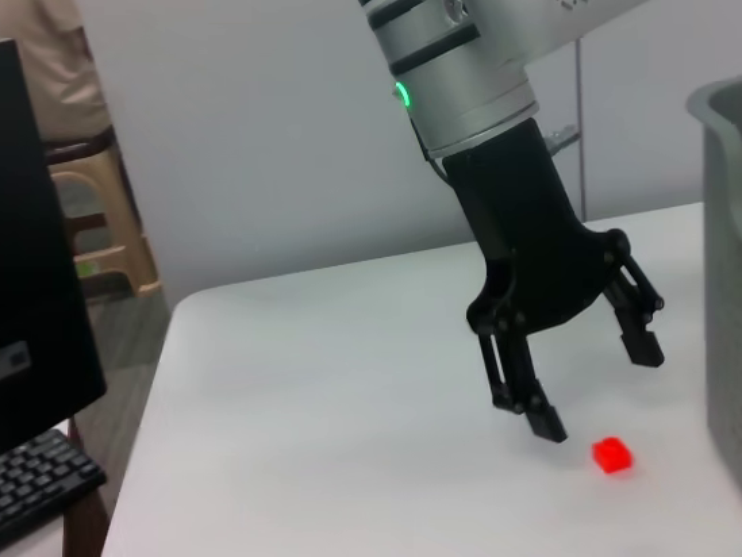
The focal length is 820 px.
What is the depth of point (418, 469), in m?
0.468
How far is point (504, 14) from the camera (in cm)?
32.6
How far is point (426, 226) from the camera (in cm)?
74.3
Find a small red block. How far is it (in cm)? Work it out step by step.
Location: (612, 456)
Opposite edges: (598, 463), (627, 448)
Apparent size = √((627 − 598)² + (463 − 448)²) = 33 px
True size ≈ 1.8 cm
Distance from the camera = focal length × true size / apparent size = 820 × 1.8 / 33 = 44.7 cm
